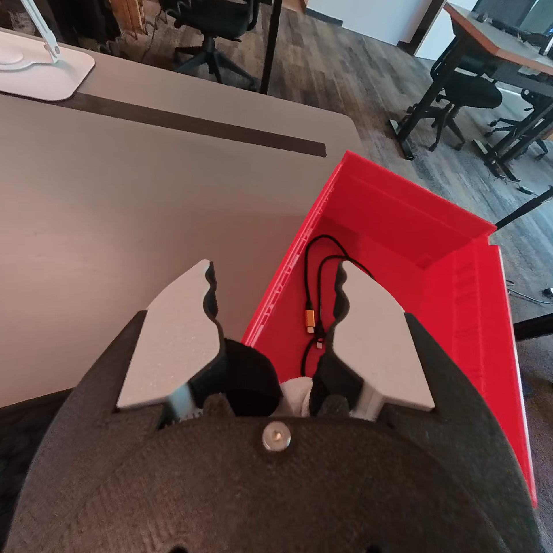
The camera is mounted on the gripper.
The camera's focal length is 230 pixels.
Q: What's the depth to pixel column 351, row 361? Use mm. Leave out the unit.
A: 71
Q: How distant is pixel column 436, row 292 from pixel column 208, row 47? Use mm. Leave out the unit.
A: 2141
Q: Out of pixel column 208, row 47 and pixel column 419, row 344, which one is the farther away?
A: pixel column 208, row 47
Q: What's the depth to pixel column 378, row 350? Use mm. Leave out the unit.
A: 75
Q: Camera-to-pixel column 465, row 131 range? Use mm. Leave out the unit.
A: 2570
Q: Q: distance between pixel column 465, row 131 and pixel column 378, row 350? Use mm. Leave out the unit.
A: 3626
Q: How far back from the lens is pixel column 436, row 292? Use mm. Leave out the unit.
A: 319
